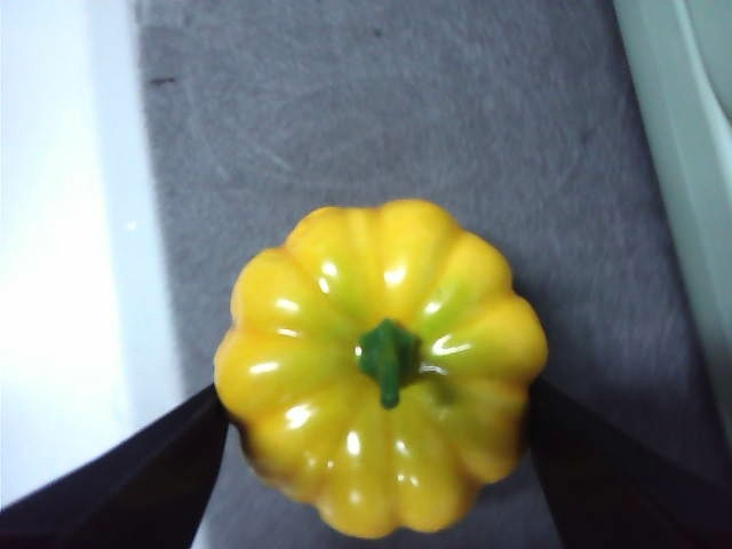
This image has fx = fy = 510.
hand-cam up/down offset from the gripper axis to the pumpkin at (380, 364): up by 0.02 meters
